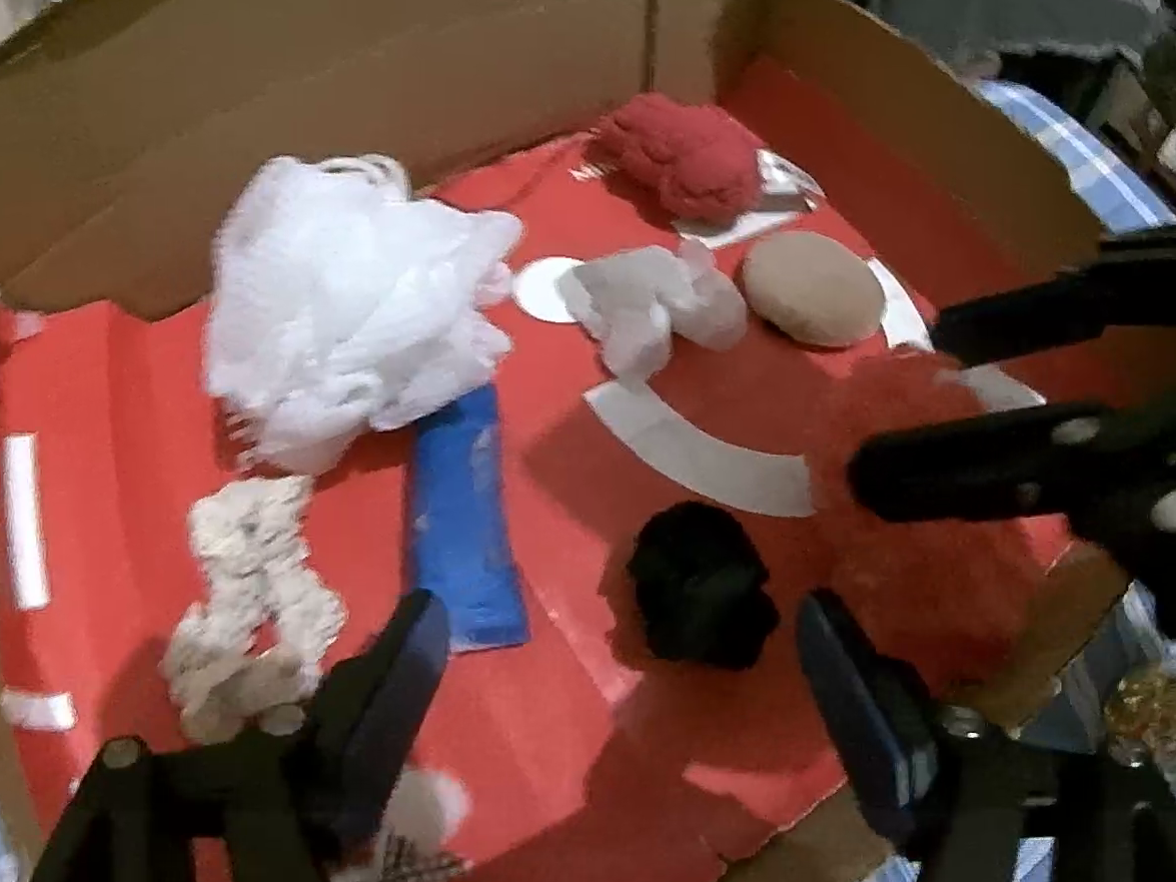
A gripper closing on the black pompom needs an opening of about 3.2cm.
